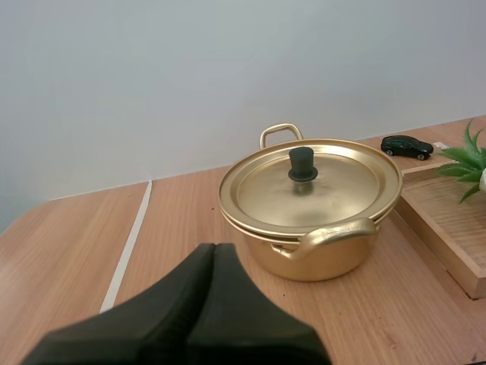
gripper opening for the small black toy car seen at [408, 145] ... 3.0 cm
camera proximity the black knob seen at [303, 163] vs the small black toy car seen at [408, 145] ... the black knob
closer: the round golden metal pot seen at [319, 229] or the light wooden table seen at [68, 243] ... the round golden metal pot
